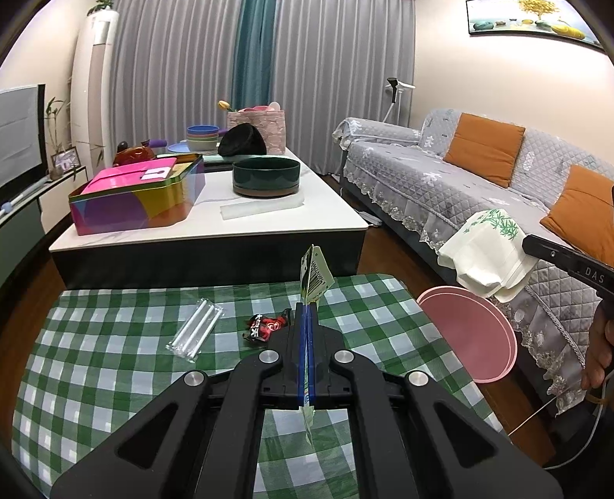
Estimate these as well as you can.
1. Next, the distance between the spot at (458, 70) and the checked cloth at (113, 346).
about 237 centimetres
2. Between the spot at (387, 122) and the spot at (357, 318), which is nearer the lens?
the spot at (357, 318)
3. Depth to the spot at (399, 324), please.
about 33 centimetres
4. The spot at (424, 303) — depth?
about 45 centimetres
